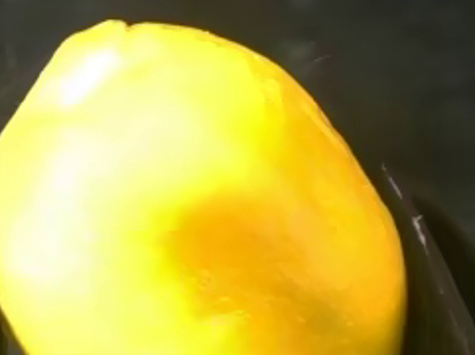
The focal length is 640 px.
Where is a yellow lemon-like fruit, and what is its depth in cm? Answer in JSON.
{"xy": [190, 235], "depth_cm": 8.8}
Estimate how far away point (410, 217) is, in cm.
11.3
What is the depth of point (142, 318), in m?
0.091
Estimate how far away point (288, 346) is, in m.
0.093
